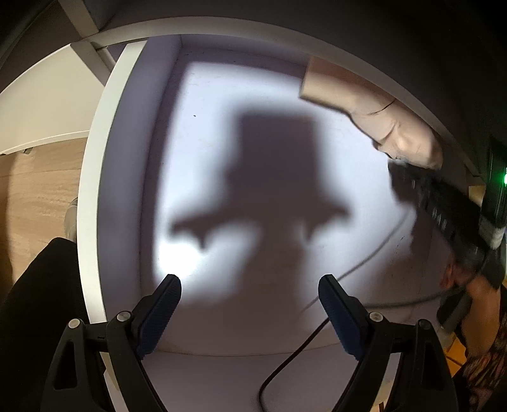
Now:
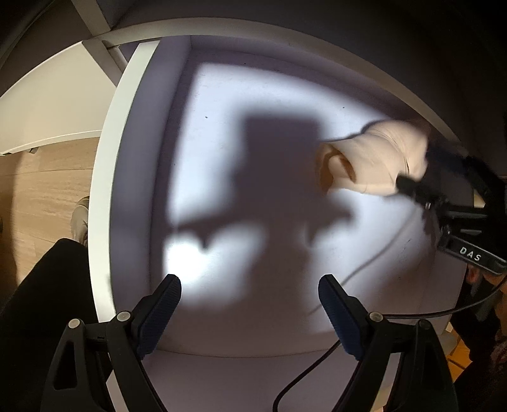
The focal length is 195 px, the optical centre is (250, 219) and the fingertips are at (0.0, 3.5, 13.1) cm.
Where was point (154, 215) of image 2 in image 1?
[144, 214]
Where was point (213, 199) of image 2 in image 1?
[206, 197]
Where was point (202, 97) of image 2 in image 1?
[191, 95]
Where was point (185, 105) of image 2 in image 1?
[174, 103]
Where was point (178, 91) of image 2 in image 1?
[167, 90]
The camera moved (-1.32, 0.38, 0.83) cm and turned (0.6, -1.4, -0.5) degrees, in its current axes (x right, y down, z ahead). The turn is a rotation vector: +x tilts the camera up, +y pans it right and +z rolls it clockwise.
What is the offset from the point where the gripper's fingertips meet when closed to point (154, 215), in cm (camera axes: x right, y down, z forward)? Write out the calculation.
Match in image 1: (144, 214)
Lens distortion: too large to triangulate
Depth by eye ≈ 15.7 cm
Right of the camera ≈ -8.5 cm
Down from the camera ≈ -0.4 cm
From the fingertips = (right, down, depth) - fingertips = (-8.5, -0.4, 15.7) - (0.0, 3.5, 13.1) = (-8.5, -3.9, 2.6) cm
Is that point where the fingertips would close? no
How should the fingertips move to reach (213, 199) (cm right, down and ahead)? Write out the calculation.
Match in image 1: (206, 197)
Lens distortion: small
With the camera's turn undone = (206, 197) rotated by (-0.6, 1.4, 0.5) degrees = (211, 199)
Shift in x = 211 - 213 = -2 px, too small to triangulate
Depth by eye ≈ 16.6 cm
Right of the camera ≈ -3.3 cm
Down from the camera ≈ -1.7 cm
From the fingertips = (right, down, depth) - fingertips = (-3.3, -1.7, 16.6) - (0.0, 3.5, 13.1) = (-3.3, -5.2, 3.5) cm
Is that point where the fingertips would close? no
